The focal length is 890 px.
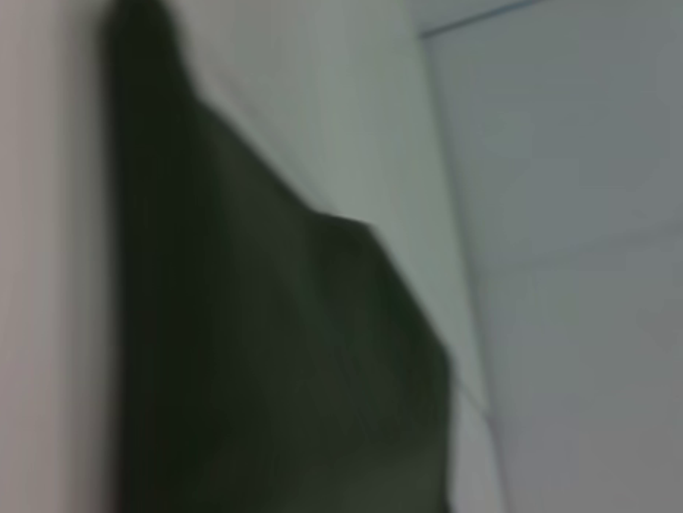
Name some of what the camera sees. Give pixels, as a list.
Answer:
- shirt [260, 392]

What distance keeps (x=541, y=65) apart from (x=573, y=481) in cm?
54.9

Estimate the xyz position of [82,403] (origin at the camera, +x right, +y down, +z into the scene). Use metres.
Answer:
(-0.083, 0.047, 0.294)

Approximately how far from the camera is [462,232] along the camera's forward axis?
111.7 cm

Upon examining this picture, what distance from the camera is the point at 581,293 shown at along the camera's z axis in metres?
1.020

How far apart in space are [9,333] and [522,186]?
0.908m

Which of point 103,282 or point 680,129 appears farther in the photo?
point 680,129

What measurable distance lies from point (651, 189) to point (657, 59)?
0.188m

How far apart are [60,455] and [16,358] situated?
0.107 feet

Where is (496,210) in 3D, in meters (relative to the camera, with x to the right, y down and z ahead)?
(0.194, -0.058, 1.111)

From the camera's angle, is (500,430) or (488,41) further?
(488,41)

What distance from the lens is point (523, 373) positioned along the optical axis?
100.4 cm

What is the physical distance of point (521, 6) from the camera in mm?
1228

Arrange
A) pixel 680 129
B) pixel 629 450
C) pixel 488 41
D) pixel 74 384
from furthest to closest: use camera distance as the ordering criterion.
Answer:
pixel 488 41, pixel 680 129, pixel 629 450, pixel 74 384

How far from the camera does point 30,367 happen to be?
0.275 meters

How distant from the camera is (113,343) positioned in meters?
0.322

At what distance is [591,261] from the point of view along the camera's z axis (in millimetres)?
1033

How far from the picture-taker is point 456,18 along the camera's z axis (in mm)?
1255
